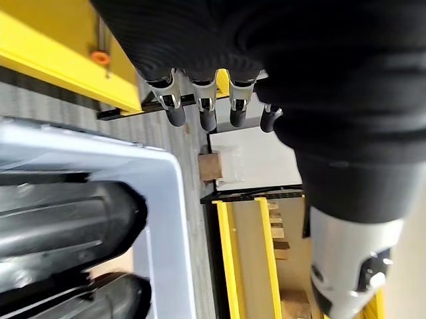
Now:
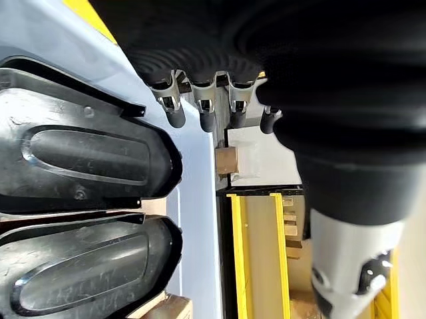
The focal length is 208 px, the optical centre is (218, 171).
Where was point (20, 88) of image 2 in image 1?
out of view
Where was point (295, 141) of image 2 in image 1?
on the gripper
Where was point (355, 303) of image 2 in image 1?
on the gripper
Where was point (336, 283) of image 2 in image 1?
on the gripper
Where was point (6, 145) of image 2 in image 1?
out of view
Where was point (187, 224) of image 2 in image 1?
[165, 263]
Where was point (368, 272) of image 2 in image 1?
on the gripper
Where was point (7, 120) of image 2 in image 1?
out of view
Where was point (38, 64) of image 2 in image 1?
out of view
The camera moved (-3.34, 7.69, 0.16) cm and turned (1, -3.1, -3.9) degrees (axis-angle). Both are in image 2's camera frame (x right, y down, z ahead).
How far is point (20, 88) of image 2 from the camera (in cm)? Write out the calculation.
Same point in image 1: out of view, so can't triangulate
Depth by eye ≈ 23.5 cm
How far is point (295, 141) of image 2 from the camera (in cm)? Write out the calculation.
Same point in image 1: it moves with the camera, so can't triangulate
Depth by eye ≈ 6.0 cm
